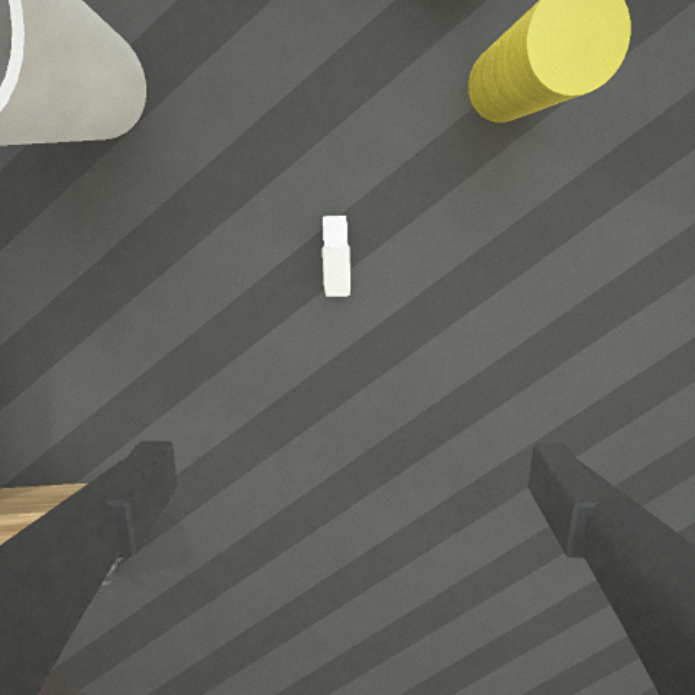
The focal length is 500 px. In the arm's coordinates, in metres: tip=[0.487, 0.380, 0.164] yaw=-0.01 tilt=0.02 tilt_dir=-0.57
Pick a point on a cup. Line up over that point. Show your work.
Cup: pixel (39, 87)
Where the gripper would land: (349, 281)
Gap right in the picture ≈ -0.092 m
Gap up in the picture ≈ 0.073 m
Picture right, in the arm's axes = (cos(yaw), sin(yaw)) = (cos(-0.01), sin(-0.01)) = (1.000, -0.010)
Picture up, in the arm's axes = (-sin(yaw), cos(yaw)) = (0.010, 1.000)
Move = gap right * picture right + gap up * picture up = -0.092 * (1.000, -0.010) + 0.073 * (0.010, 1.000) = (-0.091, 0.074) m
New position = tip + move = (0.487, 0.380) + (-0.091, 0.074) = (0.396, 0.454) m
Distance to move = sqrt((-0.091)^2 + 0.074^2) = 0.117 m
Already lined up (within 0.02 m)? 0.117 >= 0.02, so no
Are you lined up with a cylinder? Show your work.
Cylinder: pixel (550, 57)
Where the gripper would land: (349, 281)
Gap right in the picture ≈ 0.064 m
Gap up in the picture ≈ 0.089 m
Picture right, in the arm's axes = (cos(yaw), sin(yaw)) = (cos(-0.01), sin(-0.01)) = (1.000, -0.010)
Picture up, in the arm's axes = (-sin(yaw), cos(yaw)) = (0.010, 1.000)
Move = gap right * picture right + gap up * picture up = 0.064 * (1.000, -0.010) + 0.089 * (0.010, 1.000) = (0.065, 0.088) m
New position = tip + move = (0.487, 0.380) + (0.065, 0.088) = (0.552, 0.468) m
Distance to move = sqrt(0.065^2 + 0.088^2) = 0.109 m
Lined up (within 0.02 m)? 0.109 >= 0.02, so no
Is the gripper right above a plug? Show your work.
Plug: pixel (336, 257)
Where the gripper would land: (349, 281)
Gap right in the picture ≈ -0.007 m
Gap up in the picture ≈ 0.013 m
Picture right, in the arm's axes = (cos(yaw), sin(yaw)) = (cos(-0.01), sin(-0.01)) = (1.000, -0.010)
Picture up, in the arm's axes = (-sin(yaw), cos(yaw)) = (0.010, 1.000)
Move = gap right * picture right + gap up * picture up = -0.007 * (1.000, -0.010) + 0.013 * (0.010, 1.000) = (-0.007, 0.013) m
New position = tip + move = (0.487, 0.380) + (-0.007, 0.013) = (0.480, 0.393) m
Distance to move = sqrt((-0.007)^2 + 0.013^2) = 0.015 m
Lined up (within 0.02 m)? 0.015 < 0.02, so yes
